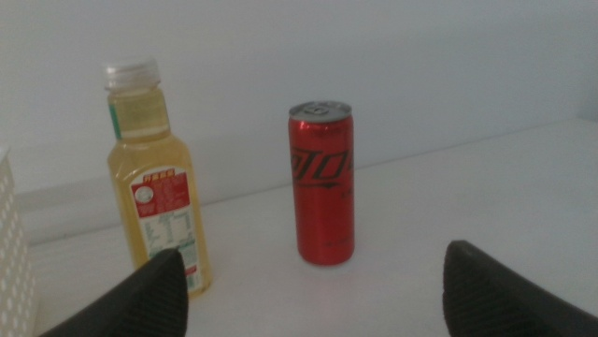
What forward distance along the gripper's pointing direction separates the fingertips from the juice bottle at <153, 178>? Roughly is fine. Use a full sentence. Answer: To be level with the juice bottle at <153, 178>, the gripper must still advance 194 mm.
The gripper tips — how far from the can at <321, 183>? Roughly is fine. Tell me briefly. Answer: Distance from the fingertips to the can at <321, 183>: 240 mm.
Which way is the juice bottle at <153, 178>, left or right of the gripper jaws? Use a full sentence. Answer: The juice bottle at <153, 178> lies to the gripper's left.
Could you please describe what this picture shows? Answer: The picture shows a bottle and a can standing on a pale surface in front of a plain wall, with dark gripper fingers at the lower edge and part of a white object at the left.
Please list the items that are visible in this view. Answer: A bottle, a can, part of a white object and two dark gripper fingers
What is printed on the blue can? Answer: The can is red, with dark lettering.
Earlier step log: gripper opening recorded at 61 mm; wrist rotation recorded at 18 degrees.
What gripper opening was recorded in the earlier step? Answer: The recorded gripper opening was 61 mm.
